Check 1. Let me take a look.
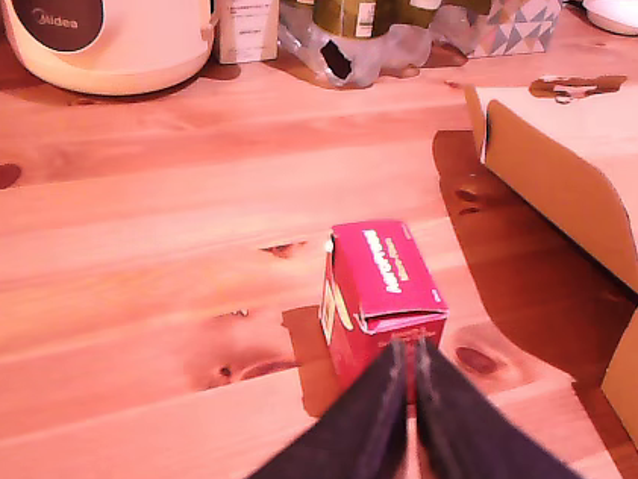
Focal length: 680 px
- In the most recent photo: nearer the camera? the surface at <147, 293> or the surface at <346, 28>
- The surface at <147, 293>
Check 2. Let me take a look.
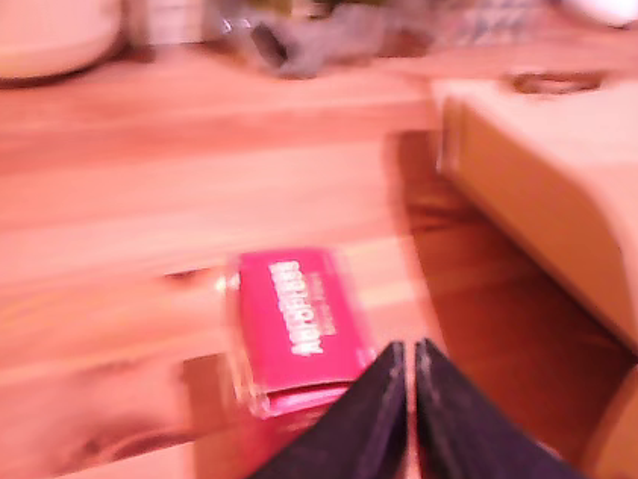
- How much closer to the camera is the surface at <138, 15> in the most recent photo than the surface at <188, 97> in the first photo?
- 7.3cm
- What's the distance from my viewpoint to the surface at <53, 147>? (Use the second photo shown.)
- Approx. 41.0cm
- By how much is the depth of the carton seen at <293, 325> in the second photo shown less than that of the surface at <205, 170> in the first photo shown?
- 25.4cm
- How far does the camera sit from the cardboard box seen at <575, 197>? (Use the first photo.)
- Approx. 36.0cm
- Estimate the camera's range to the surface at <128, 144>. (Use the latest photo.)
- Approx. 42.1cm
